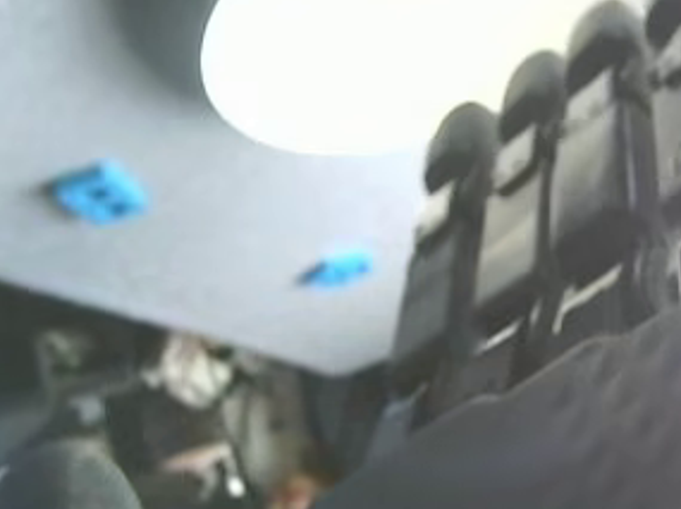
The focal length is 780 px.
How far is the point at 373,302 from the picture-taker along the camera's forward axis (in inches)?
29.41

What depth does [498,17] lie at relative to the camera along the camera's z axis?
1.154 feet

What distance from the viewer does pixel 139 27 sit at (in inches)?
11.47

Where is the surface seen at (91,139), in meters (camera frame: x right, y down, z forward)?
(-0.102, -0.048, 0.350)

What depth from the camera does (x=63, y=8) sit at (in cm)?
27.3

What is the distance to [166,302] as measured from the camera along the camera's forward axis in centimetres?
56.4

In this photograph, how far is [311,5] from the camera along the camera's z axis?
12.12 inches

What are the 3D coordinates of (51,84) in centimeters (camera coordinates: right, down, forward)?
(-10.3, -6.2, 30.8)

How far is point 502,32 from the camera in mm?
364

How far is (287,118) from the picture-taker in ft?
1.079

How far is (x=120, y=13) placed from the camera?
0.282 m

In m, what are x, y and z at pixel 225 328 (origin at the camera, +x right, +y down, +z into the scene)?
(-0.093, 0.062, 0.674)
